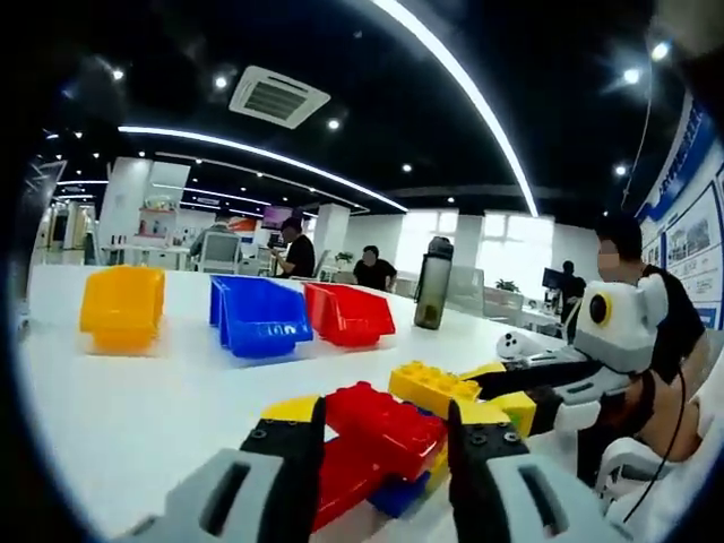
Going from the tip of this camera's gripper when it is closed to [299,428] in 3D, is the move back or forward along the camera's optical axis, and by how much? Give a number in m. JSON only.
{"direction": "back", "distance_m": 0.049}

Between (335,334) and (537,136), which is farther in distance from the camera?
(537,136)

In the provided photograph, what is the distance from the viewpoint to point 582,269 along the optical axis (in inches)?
133.21

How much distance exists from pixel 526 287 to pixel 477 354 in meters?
4.59

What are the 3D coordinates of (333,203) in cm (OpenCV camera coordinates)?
(-118.6, -237.8, 596.8)

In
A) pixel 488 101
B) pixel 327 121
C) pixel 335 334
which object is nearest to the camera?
pixel 335 334

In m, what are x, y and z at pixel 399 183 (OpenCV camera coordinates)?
(0.468, -2.296, 4.669)

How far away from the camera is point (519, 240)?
13.916 ft

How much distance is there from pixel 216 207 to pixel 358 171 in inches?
142.90

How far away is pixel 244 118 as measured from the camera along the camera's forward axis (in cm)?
224.0

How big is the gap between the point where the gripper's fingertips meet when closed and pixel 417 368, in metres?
0.06

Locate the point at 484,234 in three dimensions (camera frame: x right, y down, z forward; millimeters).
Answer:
(2324, -1255, 4722)

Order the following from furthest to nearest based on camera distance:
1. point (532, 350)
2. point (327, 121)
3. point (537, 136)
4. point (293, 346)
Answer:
point (327, 121)
point (537, 136)
point (532, 350)
point (293, 346)

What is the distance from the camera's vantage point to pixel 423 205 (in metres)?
5.50

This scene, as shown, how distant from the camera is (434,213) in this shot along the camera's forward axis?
18.151ft

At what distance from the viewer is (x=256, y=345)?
0.25 meters

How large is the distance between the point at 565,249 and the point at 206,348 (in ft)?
17.38

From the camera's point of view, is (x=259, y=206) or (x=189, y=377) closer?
(x=189, y=377)

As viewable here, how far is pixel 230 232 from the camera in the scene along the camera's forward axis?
2241 mm

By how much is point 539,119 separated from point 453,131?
46.85 inches

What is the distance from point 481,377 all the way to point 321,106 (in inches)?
126.83

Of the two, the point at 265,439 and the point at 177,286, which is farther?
the point at 177,286

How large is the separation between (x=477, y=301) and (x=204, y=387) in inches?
67.44

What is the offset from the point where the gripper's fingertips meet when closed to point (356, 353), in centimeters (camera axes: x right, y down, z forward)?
(-2.9, 4.2, 23.0)

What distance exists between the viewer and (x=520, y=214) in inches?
165.94

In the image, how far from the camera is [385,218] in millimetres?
6196

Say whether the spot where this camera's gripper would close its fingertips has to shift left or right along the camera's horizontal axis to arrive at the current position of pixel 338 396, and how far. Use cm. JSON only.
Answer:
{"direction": "left", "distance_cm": 1.9}
